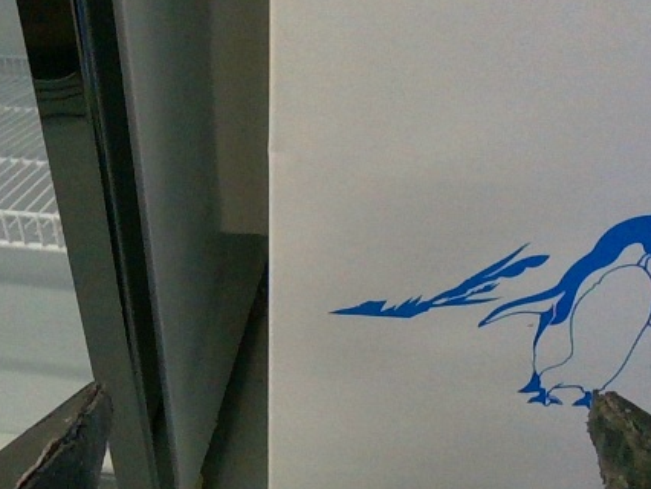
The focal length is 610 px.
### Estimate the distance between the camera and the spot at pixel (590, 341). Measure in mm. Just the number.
328

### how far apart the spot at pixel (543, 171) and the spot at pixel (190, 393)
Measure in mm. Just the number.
377

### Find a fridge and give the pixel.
(448, 106)

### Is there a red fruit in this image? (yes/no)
No.

